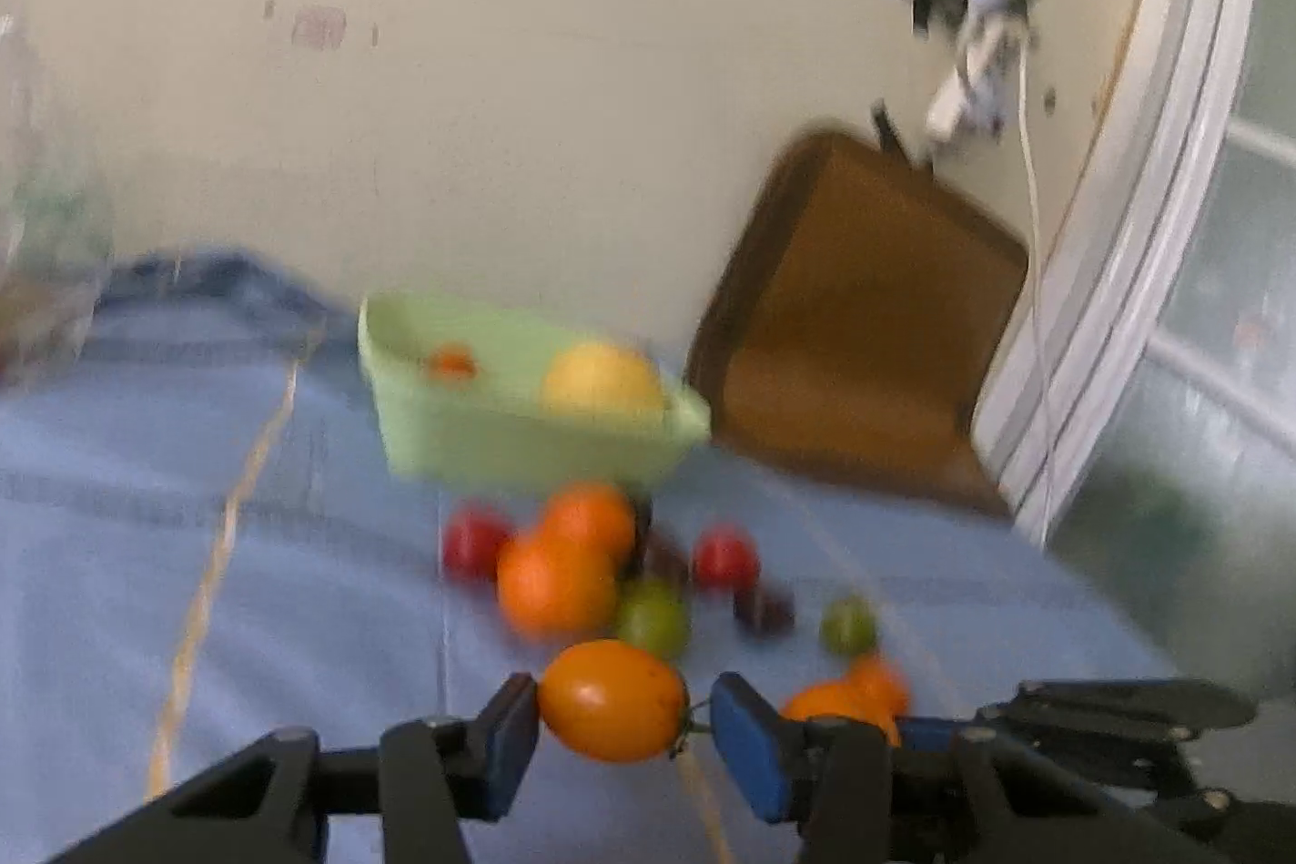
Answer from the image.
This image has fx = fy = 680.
[request] Pulling the blue cloth at pixel 311,635 to centre it in the picture: is the leading edge its right or left side?
[reply] right
[request] Turn the image upside down: which of the orange tomato at pixel 610,701 or the yellow fruit at pixel 595,376 would now appear higher?
[reply] the orange tomato
[request] Reading the picture as a north-up map, is the orange tomato at pixel 610,701 further south than the yellow fruit at pixel 595,376?
[reply] yes
[request] Would the orange tomato at pixel 610,701 need a longer hook than the yellow fruit at pixel 595,376 to pull it in to the camera?
[reply] no
